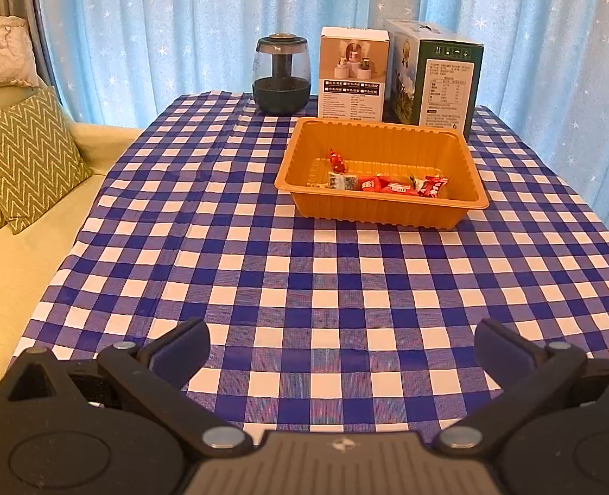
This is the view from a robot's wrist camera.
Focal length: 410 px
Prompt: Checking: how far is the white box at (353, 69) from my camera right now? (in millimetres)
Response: Depth: 741 millimetres.

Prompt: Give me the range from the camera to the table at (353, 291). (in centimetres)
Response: Looks like 45.4 centimetres.

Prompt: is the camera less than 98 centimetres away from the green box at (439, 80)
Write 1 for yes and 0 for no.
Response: 1

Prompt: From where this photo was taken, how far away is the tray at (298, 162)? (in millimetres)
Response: It's 588 millimetres away.

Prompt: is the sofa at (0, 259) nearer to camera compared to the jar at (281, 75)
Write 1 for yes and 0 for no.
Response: 0

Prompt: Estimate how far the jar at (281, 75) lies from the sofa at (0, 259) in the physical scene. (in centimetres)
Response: My estimate is 96.3 centimetres.

